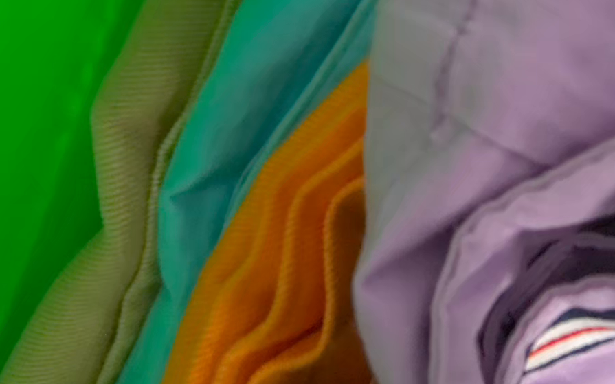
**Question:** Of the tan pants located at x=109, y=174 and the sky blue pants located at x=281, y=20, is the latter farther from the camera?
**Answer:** Nope.

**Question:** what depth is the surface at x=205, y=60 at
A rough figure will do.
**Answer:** 12 centimeters.

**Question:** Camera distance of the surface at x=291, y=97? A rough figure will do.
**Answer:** 11 centimeters.

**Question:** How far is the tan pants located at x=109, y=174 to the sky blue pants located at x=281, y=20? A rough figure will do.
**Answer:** 5 centimeters.

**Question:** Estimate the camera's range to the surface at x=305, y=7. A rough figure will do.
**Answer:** 10 centimeters.

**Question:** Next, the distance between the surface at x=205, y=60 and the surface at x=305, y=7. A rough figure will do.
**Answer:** 3 centimeters.

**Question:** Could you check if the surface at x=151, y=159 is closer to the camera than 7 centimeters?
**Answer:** Nope.

